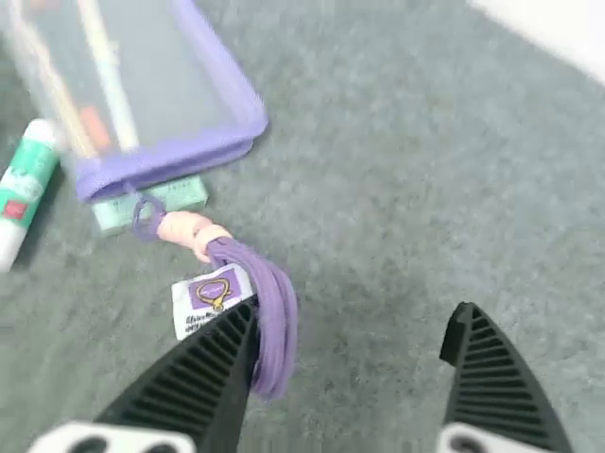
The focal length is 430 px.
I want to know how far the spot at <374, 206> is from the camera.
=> Around 30.7 centimeters
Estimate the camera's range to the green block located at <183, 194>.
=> Around 23.9 centimeters
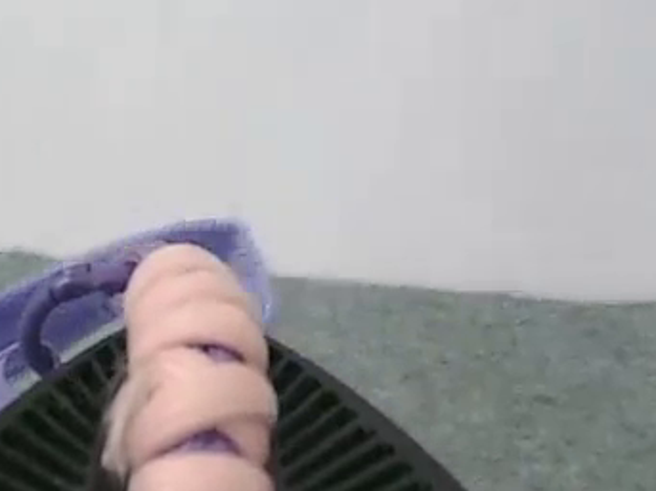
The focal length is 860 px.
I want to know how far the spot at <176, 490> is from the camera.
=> Around 9.3 centimeters
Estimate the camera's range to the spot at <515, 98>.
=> Around 48.0 centimeters
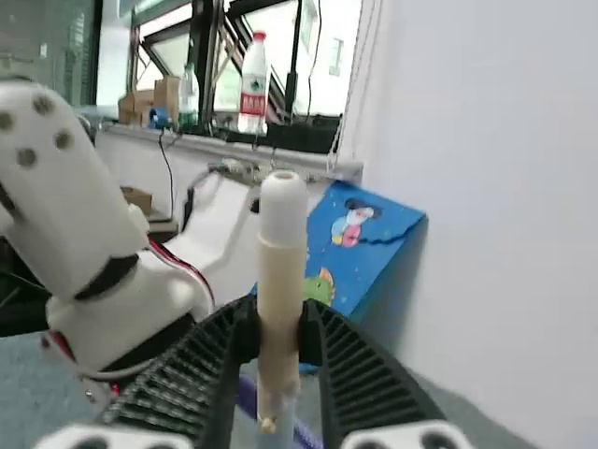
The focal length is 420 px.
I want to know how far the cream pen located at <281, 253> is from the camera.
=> Around 11.1 centimeters
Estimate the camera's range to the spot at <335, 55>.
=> Around 104.2 centimeters
